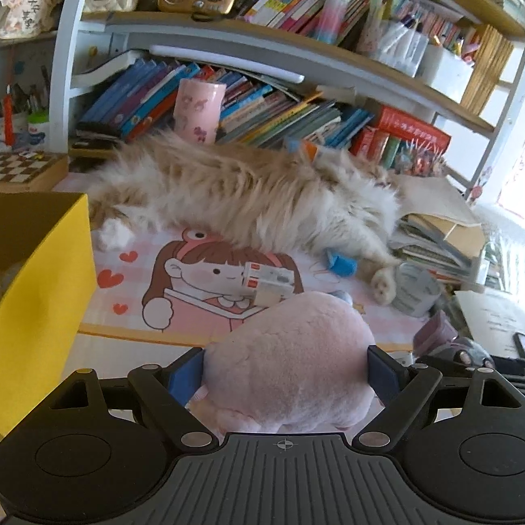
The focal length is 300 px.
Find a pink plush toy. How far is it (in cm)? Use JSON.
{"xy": [289, 363], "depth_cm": 12.4}
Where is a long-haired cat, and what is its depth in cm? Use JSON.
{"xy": [253, 201], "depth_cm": 39.6}
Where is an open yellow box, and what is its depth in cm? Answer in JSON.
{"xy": [38, 306], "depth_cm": 16.3}
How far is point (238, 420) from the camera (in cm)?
11.8
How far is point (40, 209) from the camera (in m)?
0.216
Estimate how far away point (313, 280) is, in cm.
41.4
